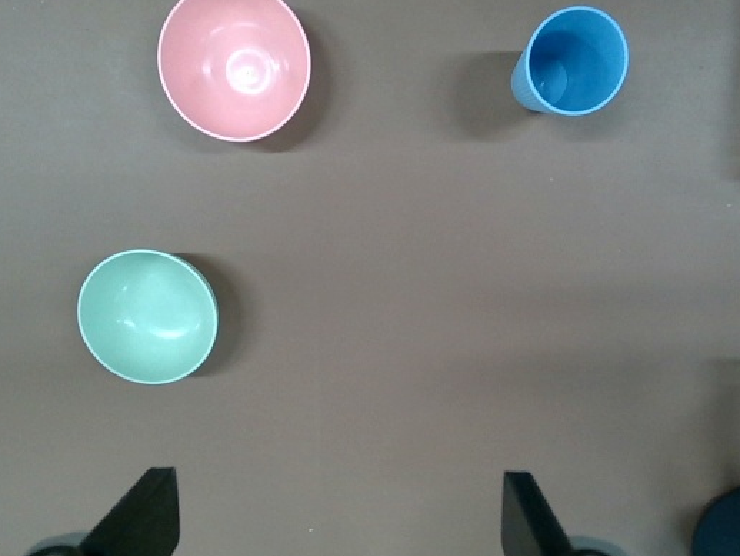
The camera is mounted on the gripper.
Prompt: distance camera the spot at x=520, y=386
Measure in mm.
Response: 603 mm

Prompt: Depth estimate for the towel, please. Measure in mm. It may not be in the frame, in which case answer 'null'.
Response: null

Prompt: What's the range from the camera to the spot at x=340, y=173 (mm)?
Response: 563 mm

